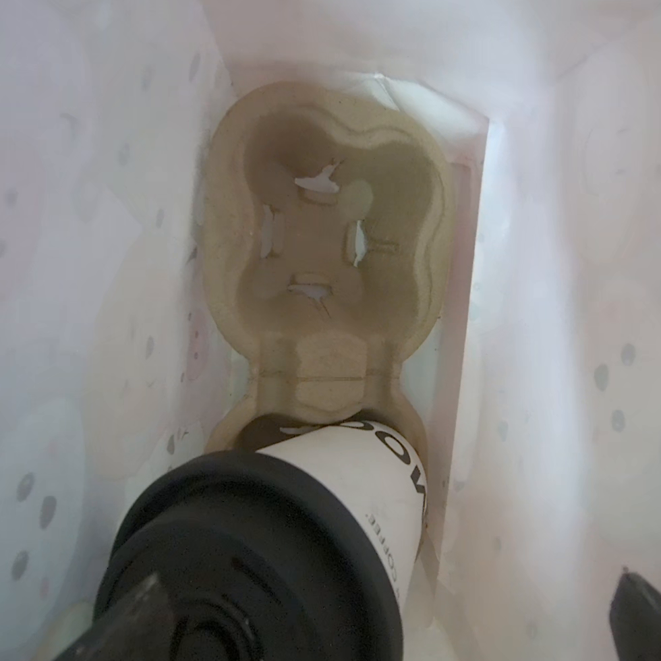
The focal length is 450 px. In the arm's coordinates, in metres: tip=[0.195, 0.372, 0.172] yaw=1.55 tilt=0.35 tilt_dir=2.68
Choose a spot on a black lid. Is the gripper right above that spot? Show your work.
Black lid: pixel (259, 553)
Going straight down, the gripper lands at: (369, 529)
Offset right in the picture ≈ -0.028 m
Offset up in the picture ≈ 0.000 m
Picture right, in the arm's axes = (cos(yaw), sin(yaw)) = (cos(1.55), sin(1.55)) = (0.021, 1.000)
Picture up, in the arm's axes = (-sin(yaw), cos(yaw)) = (-1.000, 0.021)
Move = offset right · picture right + offset up · picture up = -0.028 · (0.021, 1.000) + 0.000 · (-1.000, 0.021) = (-0.001, -0.028) m
Goal = tip + move = (0.195, 0.372) + (-0.001, -0.028) = (0.194, 0.344) m
Length of the move = √((-0.001)² + (-0.028)²) = 0.028 m
Lined up (within 0.02 m)? 0.028 ≥ 0.02, so no
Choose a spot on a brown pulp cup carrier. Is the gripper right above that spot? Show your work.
Brown pulp cup carrier: pixel (326, 173)
Going straight down, the gripper lands at: (369, 529)
Offset right in the picture ≈ -0.006 m
Offset up in the picture ≈ 0.104 m
Picture right, in the arm's axes = (cos(yaw), sin(yaw)) = (cos(1.55), sin(1.55)) = (0.021, 1.000)
Picture up, in the arm's axes = (-sin(yaw), cos(yaw)) = (-1.000, 0.021)
Move = offset right · picture right + offset up · picture up = -0.006 · (0.021, 1.000) + 0.104 · (-1.000, 0.021) = (-0.104, -0.004) m
Goal = tip + move = (0.195, 0.372) + (-0.104, -0.004) = (0.091, 0.368) m
Length of the move = √((-0.104)² + (-0.004)²) = 0.104 m
Lined up (within 0.02 m)? 0.104 ≥ 0.02, so no
